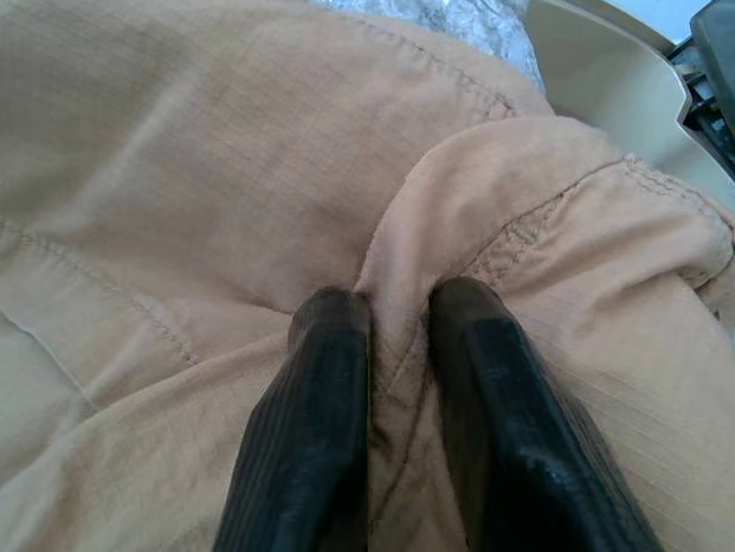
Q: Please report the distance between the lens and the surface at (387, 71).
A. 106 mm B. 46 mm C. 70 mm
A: A
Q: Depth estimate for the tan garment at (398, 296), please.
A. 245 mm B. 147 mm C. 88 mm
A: C
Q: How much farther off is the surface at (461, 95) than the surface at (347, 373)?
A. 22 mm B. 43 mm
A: B
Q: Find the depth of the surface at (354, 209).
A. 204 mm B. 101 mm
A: B
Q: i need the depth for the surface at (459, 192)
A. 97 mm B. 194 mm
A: A
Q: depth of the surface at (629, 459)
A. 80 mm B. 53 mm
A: A
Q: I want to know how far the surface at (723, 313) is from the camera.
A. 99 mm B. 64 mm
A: A
